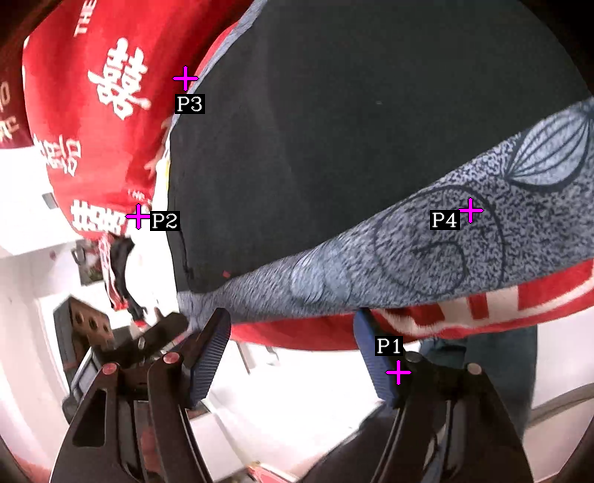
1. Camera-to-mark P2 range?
Its depth is about 82 centimetres.
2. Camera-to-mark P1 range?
I'd say 6 centimetres.
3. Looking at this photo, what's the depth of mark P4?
Looks like 5 centimetres.
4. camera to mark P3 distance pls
Roughly 33 centimetres.
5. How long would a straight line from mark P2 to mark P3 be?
Close to 70 centimetres.
